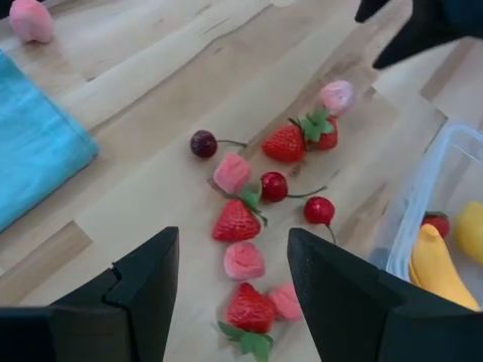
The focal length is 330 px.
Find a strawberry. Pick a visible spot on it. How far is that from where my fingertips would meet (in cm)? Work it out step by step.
Where the fingertips would meet: at (235, 242), depth ≈ 11.0 cm
Strawberry: at (236, 227), depth ≈ 23.8 cm
Ahead = object depth − fingertip depth = 23.8 − 11.0 = 12.8 cm
Right of the fingertips ≈ 1.3 cm
Down from the fingertips ≈ 1.2 cm
Distance = √(ahead² + right² + down²) = √(12.8² + 1.3² + 1.2²) = 12.9 cm
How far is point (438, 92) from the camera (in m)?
0.38
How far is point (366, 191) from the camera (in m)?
0.30
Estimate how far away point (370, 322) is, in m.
0.06
